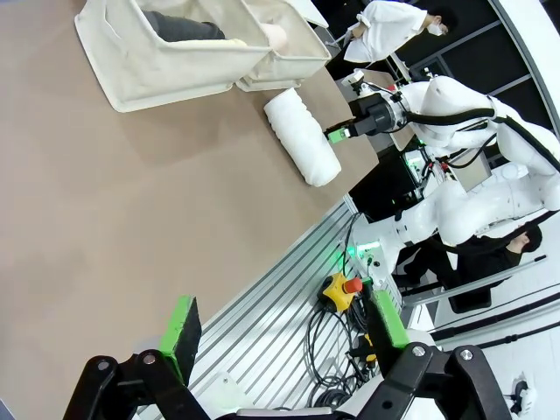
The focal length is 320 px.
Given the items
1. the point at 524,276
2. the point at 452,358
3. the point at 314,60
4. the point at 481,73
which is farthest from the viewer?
the point at 481,73

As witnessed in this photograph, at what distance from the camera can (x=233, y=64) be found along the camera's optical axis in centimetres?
48.6

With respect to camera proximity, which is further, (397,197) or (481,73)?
(481,73)

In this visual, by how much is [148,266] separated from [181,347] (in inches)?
11.10

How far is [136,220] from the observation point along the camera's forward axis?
1.221 ft

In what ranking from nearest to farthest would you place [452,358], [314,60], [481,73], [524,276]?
1. [452,358]
2. [314,60]
3. [524,276]
4. [481,73]

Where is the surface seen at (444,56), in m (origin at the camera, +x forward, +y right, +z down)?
(3.611, 2.298, -2.210)

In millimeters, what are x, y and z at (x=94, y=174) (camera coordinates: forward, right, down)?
(348, -231, -51)

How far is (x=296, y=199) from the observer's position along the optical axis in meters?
0.639

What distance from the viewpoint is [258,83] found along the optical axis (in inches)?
25.88

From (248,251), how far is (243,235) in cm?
2.6

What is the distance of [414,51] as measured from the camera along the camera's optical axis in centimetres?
378.9

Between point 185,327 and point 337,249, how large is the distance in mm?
872

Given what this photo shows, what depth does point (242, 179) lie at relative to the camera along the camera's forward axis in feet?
1.784

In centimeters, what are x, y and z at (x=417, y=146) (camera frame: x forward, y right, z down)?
(212.8, 100.5, -50.0)

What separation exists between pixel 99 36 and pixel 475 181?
3.231m

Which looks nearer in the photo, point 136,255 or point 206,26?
point 136,255

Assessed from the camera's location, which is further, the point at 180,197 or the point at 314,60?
the point at 314,60

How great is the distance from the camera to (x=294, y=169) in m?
0.671

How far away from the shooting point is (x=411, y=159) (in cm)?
191.2

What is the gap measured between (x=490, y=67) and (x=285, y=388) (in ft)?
15.194

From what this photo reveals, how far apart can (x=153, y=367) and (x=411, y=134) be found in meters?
2.494

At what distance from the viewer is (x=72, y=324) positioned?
269 mm
